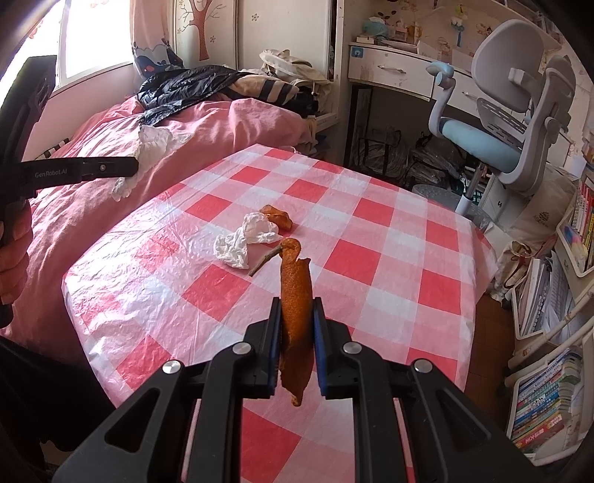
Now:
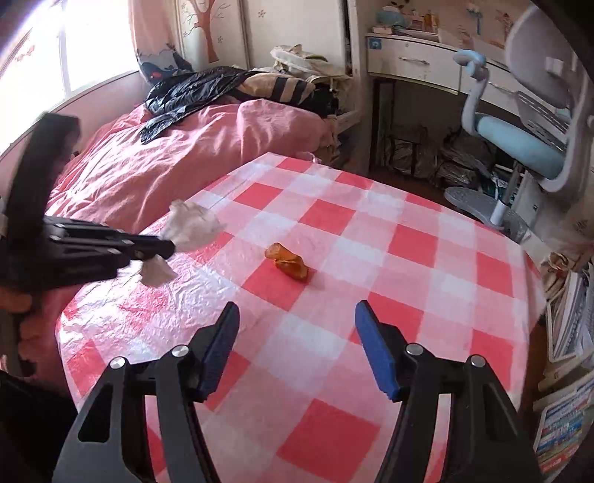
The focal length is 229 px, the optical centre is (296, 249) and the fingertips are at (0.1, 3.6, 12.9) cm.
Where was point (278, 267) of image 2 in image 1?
[270, 220]
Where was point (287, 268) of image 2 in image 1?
[278, 219]
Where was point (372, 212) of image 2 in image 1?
[341, 189]
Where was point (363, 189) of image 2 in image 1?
[335, 173]
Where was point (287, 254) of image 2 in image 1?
[277, 211]
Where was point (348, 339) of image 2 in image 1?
[324, 268]
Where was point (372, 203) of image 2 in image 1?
[342, 183]
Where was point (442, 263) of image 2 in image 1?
[397, 225]
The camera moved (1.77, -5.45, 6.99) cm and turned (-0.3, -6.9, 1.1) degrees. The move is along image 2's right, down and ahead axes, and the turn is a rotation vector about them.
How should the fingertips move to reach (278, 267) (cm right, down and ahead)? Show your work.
Same point in image 1: (270, 220)
Lens distortion: small
Corrected for the turn = (270, 220) rotated by (0.3, 6.9, -1.1) degrees = (297, 219)
Shift in y = 219 - 267 = -48 px
Pixels from centre = 219 - 249 = -30 px
Depth = (focal length * move down - pixels from centre * move ahead) / shift = (229 * (-5.45) - (-30) * 6.99) / (-48) = (-1248.05 - (-209.7)) / (-48) = -1038.35 / (-48) = 21.6 cm
Right of the camera = (x - centre x) * depth / focal length = (278 - 296) * 21.6 / 229 = -1.7 cm
Down from the camera = (y - centre y) * depth / focal length = (267 - 249) * 21.6 / 229 = 1.7 cm
From the fingertips = (right, down, depth) - fingertips = (-1.7, 1.7, 21.6) - (0.1, 3.6, 12.9) = (-1.8, -1.9, 8.7) cm
Would the fingertips close on that exact spot? no
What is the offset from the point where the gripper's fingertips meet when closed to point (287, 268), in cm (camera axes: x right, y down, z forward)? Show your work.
Same point in image 1: (278, 219)
Lens distortion: small
Corrected for the turn = (278, 219) rotated by (0.3, 6.9, -1.1) degrees = (305, 218)
Shift in y = 218 - 268 = -50 px
Pixels from centre = 218 - 249 = -31 px
Depth = (focal length * move down - pixels from centre * move ahead) / shift = (229 * (-5.45) - (-31) * 6.99) / (-50) = (-1248.05 - (-216.69)) / (-50) = -1031.36 / (-50) = 20.6 cm
Right of the camera = (x - centre x) * depth / focal length = (287 - 296) * 20.6 / 229 = -0.8 cm
Down from the camera = (y - centre y) * depth / focal length = (268 - 249) * 20.6 / 229 = 1.7 cm
From the fingertips = (right, down, depth) - fingertips = (-0.8, 1.7, 20.6) - (0.1, 3.6, 12.9) = (-0.9, -1.9, 7.7) cm
Would the fingertips close on that exact spot? no
